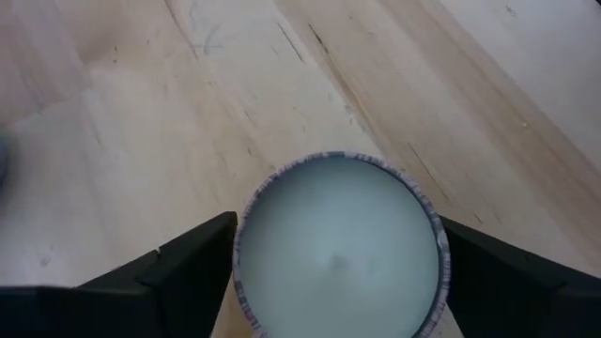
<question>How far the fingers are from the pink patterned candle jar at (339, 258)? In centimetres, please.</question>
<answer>Approx. 2.6 centimetres</answer>
